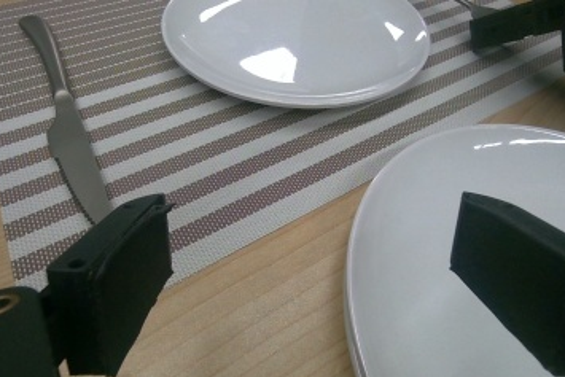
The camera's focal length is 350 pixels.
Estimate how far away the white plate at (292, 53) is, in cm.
24.2
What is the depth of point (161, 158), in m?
0.199
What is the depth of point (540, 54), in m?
0.282
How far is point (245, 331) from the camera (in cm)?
14.6
